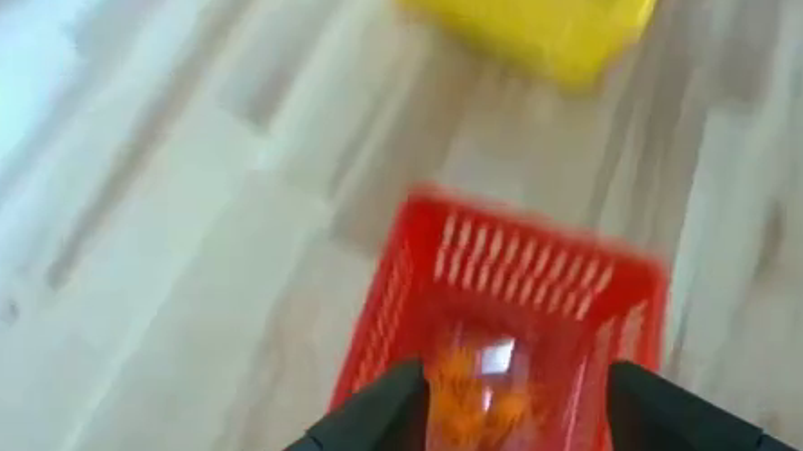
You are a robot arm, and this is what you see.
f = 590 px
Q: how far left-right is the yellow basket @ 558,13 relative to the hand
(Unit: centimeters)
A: It comes to 3.3 cm right.
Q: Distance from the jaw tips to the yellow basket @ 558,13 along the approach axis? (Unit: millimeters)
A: 229 mm ahead.
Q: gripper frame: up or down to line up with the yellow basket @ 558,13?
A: It's up.
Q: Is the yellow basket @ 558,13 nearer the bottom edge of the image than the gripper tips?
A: No.
